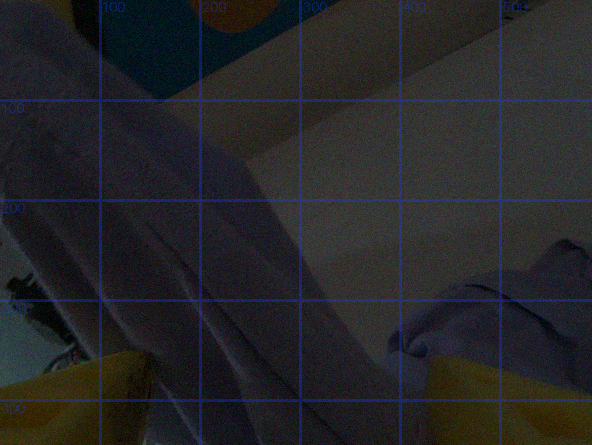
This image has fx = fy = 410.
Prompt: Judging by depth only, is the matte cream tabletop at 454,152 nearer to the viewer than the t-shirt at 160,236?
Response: no

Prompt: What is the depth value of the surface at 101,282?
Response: The surface at 101,282 appears at a camera distance of 7.9 cm.

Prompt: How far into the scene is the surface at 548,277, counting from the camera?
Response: In camera coordinates, the surface at 548,277 has a depth of 32.2 cm.

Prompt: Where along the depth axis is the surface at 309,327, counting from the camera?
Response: The distance between the camera and the surface at 309,327 comes out to 7.7 cm.

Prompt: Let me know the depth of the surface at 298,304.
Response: The z-distance from the camera to the surface at 298,304 is 7.7 cm.

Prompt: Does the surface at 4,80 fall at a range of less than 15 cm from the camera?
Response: yes

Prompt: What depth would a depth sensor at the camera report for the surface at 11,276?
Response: The scene depth at the surface at 11,276 is 36.3 cm.

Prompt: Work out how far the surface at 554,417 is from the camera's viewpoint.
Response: The distance between the lens and the surface at 554,417 is 7.3 cm.

